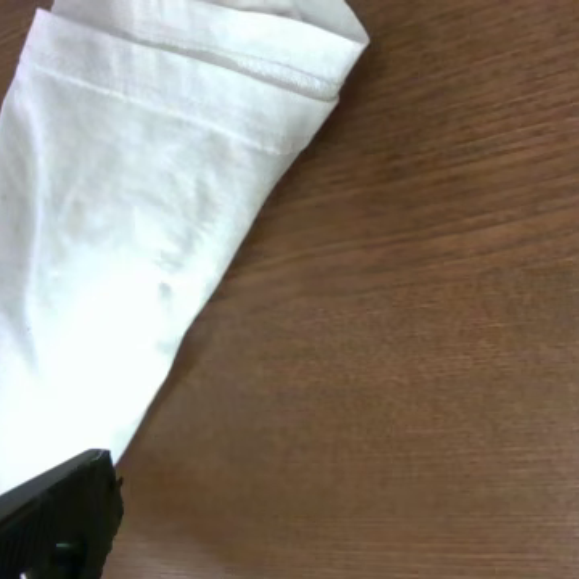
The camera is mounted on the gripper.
Vertical offset of the white cloth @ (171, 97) w.r.t. gripper axis, end-effector frame. 5.7 cm up
What's the along-axis gap between the gripper tips and the white cloth? 11.4 cm
how far sideways is the white cloth from the tool tip 6.5 cm to the left
